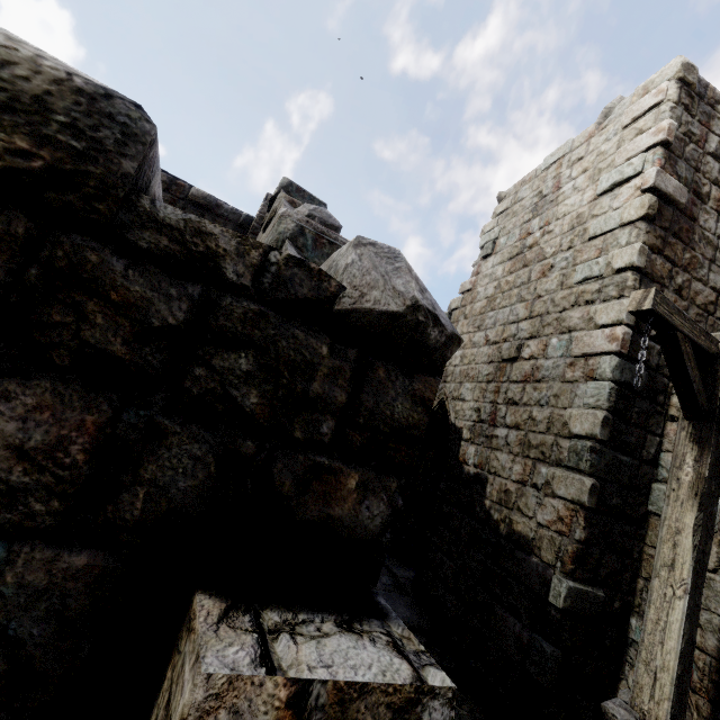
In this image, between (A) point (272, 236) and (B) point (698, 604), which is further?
(B) point (698, 604)

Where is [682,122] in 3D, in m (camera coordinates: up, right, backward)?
(3.67, 4.97, -5.55)

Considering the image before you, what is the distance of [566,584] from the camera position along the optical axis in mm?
4270

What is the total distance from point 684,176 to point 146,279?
24.7ft

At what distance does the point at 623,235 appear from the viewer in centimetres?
539

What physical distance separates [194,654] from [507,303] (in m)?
7.72

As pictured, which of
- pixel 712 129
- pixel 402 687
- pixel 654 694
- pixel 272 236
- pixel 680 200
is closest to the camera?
pixel 402 687

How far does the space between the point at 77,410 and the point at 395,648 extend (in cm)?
129

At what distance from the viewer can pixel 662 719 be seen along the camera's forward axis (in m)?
2.99

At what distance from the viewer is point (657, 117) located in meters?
5.61

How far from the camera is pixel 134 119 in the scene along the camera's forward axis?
1.14m

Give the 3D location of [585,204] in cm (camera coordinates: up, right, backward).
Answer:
(278, 402, -642)

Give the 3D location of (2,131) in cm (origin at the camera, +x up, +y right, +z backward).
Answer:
(64, -100, -100)

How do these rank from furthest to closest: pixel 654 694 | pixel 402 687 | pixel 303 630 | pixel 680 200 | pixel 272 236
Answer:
1. pixel 680 200
2. pixel 654 694
3. pixel 272 236
4. pixel 303 630
5. pixel 402 687

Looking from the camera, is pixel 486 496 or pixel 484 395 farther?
pixel 484 395

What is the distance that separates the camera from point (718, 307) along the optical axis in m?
5.49

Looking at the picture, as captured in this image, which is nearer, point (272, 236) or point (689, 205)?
point (272, 236)

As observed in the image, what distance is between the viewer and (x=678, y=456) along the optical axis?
353 centimetres

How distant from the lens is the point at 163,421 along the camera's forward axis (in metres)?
1.23

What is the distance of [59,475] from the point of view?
1110 millimetres

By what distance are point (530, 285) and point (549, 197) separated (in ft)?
6.84

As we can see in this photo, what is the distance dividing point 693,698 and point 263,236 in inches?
292

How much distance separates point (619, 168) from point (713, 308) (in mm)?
2644
